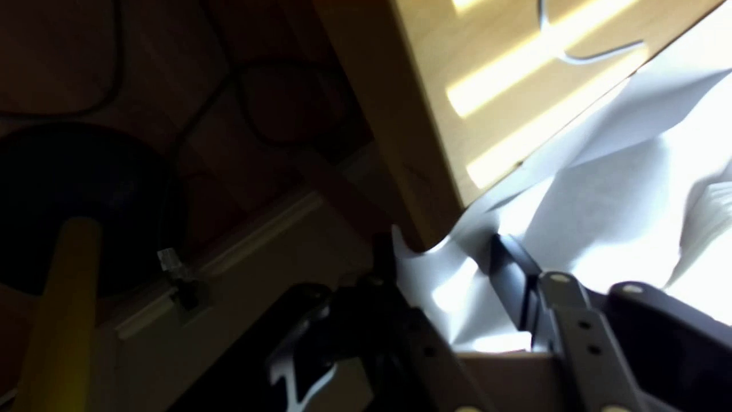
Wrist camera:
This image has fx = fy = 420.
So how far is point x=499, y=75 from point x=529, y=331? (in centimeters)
8.2

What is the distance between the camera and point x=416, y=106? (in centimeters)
13.0

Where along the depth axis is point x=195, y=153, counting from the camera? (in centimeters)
85.2

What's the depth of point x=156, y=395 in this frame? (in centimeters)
79.9

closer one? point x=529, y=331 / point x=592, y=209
point x=529, y=331

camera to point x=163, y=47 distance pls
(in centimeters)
74.0

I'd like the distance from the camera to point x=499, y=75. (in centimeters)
13.4

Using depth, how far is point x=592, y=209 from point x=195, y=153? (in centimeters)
82.0

